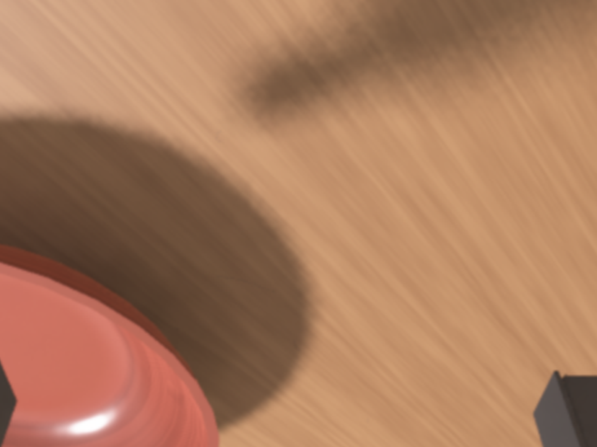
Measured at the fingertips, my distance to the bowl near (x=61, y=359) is 10.6 centimetres.
